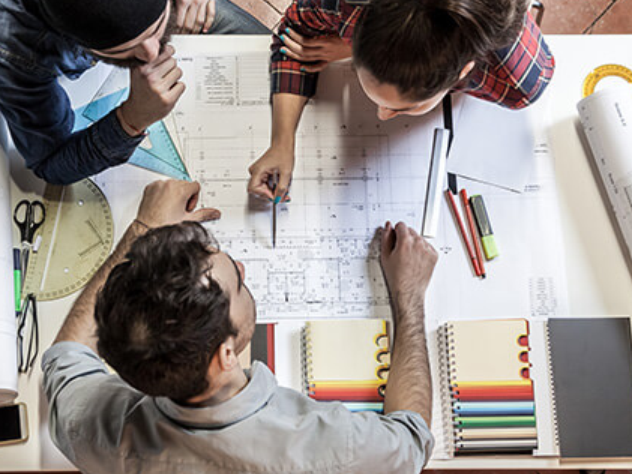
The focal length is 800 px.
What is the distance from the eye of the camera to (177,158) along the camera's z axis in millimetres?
1846

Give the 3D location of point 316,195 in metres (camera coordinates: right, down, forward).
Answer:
(0.00, -0.10, 1.86)

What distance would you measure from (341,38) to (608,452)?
41.8 inches

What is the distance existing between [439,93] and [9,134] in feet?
3.10

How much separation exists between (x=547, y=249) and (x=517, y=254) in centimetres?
7

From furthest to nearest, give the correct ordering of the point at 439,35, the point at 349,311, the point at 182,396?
the point at 349,311
the point at 439,35
the point at 182,396

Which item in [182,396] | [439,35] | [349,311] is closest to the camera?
[182,396]

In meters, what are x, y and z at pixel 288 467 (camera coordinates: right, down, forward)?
(-0.05, 0.38, 1.36)

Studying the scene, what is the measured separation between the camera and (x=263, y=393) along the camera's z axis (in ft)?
4.59

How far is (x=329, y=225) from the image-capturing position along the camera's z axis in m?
1.85

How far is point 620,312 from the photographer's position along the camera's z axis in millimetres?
1841

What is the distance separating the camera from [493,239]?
1849mm

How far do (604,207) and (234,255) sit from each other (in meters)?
0.85

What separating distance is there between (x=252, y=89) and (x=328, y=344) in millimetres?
633

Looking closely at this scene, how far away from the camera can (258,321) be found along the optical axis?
1.79 m

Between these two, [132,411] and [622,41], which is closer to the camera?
[132,411]

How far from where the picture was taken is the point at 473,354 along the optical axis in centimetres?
176

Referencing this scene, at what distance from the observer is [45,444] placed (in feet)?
5.53

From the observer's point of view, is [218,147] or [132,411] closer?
[132,411]

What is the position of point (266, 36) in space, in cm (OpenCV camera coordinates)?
(-12, -49, 194)

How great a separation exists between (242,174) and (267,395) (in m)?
0.61

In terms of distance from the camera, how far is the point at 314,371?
172 centimetres
